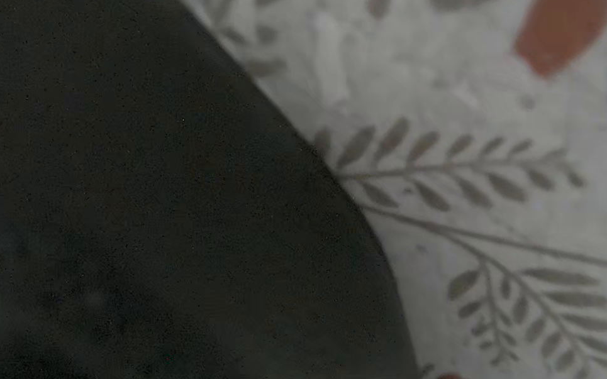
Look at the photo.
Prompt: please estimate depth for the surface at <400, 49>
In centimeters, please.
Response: 5 centimeters

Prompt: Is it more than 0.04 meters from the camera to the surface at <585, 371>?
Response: yes

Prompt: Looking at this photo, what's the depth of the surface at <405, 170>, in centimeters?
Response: 6 centimeters

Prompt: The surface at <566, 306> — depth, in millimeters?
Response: 55 millimeters

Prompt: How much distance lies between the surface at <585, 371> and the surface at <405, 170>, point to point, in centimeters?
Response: 4 centimeters

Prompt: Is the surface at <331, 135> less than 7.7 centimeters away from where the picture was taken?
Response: yes

